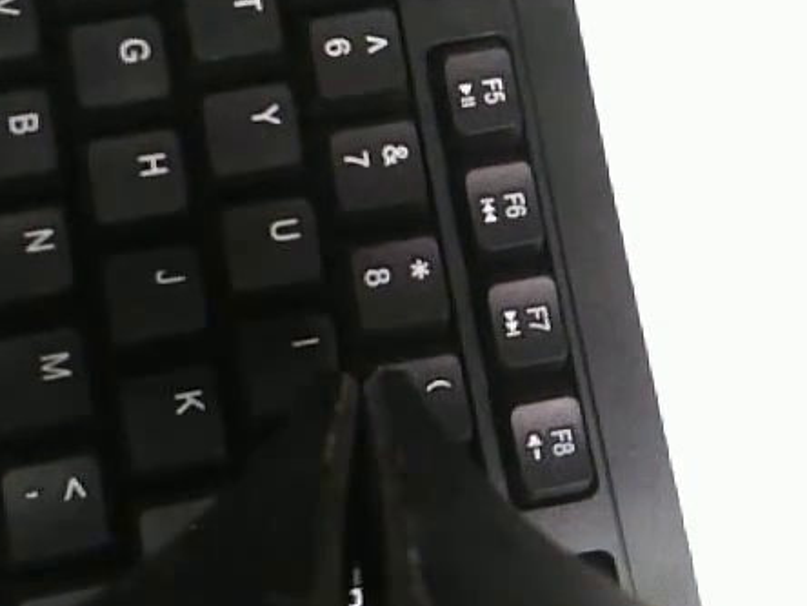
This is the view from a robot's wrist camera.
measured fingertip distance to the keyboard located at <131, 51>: 76 mm
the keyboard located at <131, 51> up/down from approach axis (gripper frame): up: 50 mm
